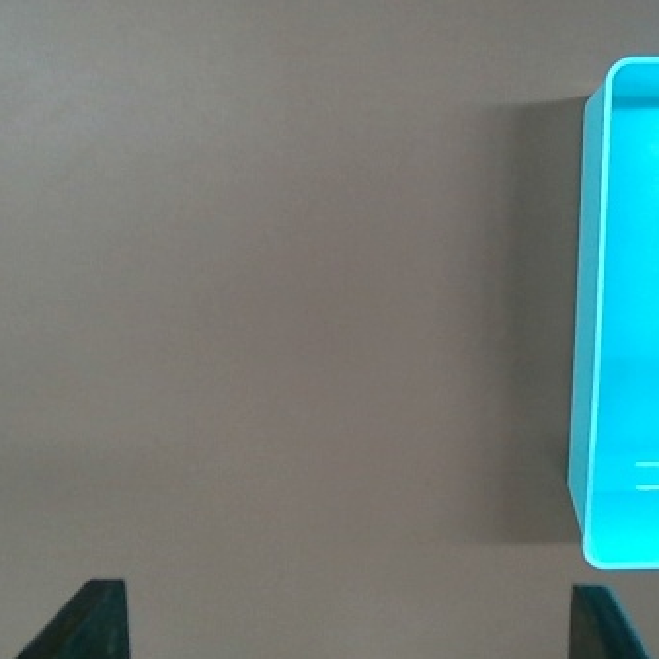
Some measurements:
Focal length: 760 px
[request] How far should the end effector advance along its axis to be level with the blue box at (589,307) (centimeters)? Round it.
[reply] 34 centimeters more.
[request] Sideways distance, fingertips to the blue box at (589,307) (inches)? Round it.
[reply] 5 inches to the right, roughly.
